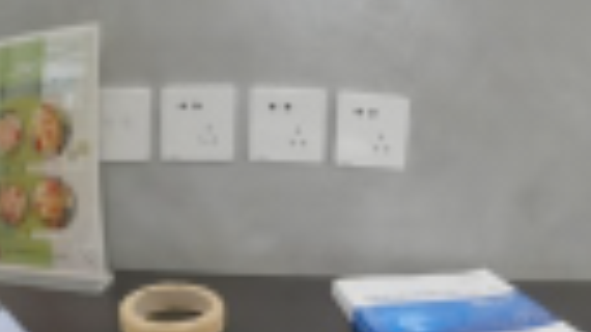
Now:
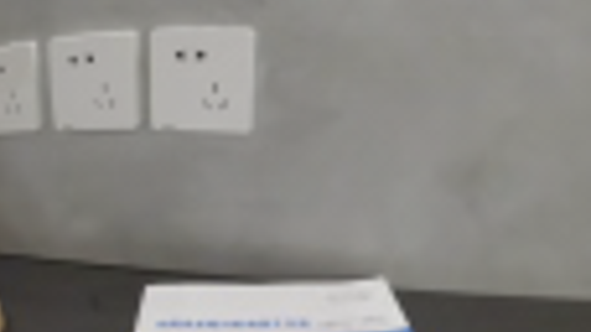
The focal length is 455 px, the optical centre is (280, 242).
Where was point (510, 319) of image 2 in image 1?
[563, 291]
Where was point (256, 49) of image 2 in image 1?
[408, 111]
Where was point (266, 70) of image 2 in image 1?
[414, 126]
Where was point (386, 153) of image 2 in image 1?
[483, 182]
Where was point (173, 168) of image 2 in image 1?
[345, 194]
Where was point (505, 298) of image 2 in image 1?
[554, 282]
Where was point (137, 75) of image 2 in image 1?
[324, 123]
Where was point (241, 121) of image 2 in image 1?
[396, 161]
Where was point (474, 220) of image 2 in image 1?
[534, 226]
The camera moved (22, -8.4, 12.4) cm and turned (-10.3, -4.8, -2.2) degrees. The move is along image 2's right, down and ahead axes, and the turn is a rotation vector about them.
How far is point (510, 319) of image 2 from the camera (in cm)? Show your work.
Same point in image 1: (563, 291)
Lens distortion: too large to triangulate
Depth by eye ≈ 39.2 cm
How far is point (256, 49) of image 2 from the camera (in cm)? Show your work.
Same point in image 1: (408, 111)
Lens distortion: too large to triangulate
Depth by eye ≈ 33.8 cm
